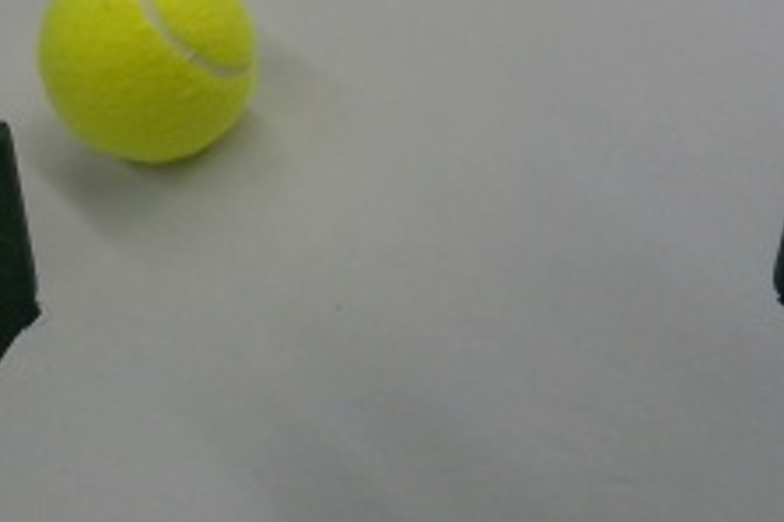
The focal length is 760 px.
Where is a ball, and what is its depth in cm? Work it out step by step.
Position in the image: (152, 54)
Opposite edges: (40, 56), (253, 56)
Apparent size = 253 − 40 = 213 px
Actual size ≈ 6.1 cm
Depth = focal length × actual size ÷ apparent size = 760 × 6.1 ÷ 213 = 21.8 cm
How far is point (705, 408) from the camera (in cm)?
18.9
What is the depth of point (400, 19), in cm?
30.4
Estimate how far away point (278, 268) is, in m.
0.222
